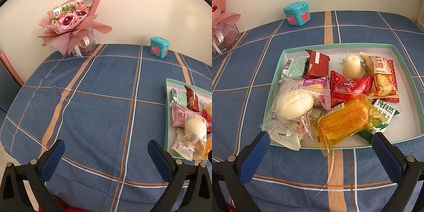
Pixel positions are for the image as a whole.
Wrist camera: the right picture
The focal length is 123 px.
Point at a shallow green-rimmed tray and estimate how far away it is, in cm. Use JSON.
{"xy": [411, 83], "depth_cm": 19.9}
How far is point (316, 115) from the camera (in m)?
0.211
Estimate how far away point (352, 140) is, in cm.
19.0
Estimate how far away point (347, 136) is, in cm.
16.4
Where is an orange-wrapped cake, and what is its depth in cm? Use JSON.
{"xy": [347, 117], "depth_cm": 15.3}
